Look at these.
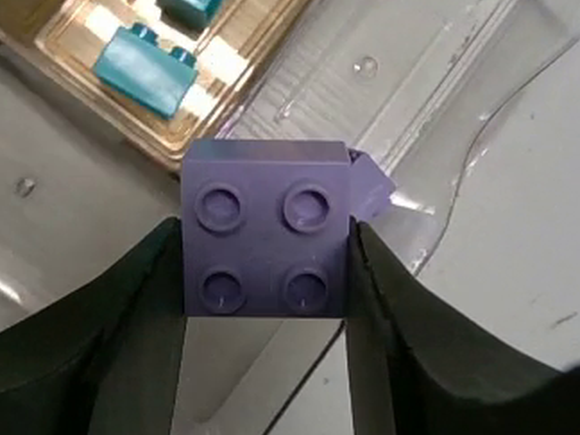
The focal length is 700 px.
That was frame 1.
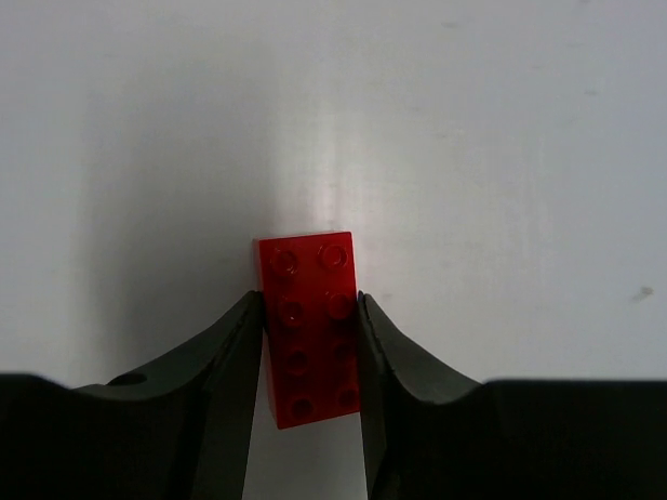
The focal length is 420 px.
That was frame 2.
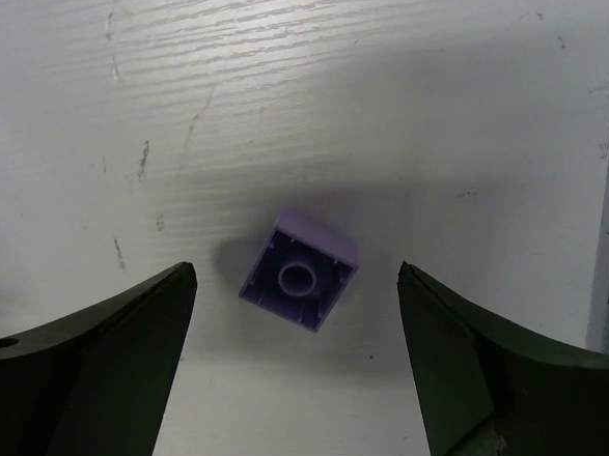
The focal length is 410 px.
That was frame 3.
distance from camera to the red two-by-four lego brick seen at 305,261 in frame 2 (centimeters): 13.9
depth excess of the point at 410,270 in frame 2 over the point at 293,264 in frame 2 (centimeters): 2.9
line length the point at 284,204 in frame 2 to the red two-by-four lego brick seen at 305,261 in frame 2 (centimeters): 3.0
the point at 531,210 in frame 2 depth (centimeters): 17.3
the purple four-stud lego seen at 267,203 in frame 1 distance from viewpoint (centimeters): 13.4
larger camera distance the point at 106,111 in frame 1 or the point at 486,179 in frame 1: point at 486,179 in frame 1
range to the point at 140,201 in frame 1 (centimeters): 27.4
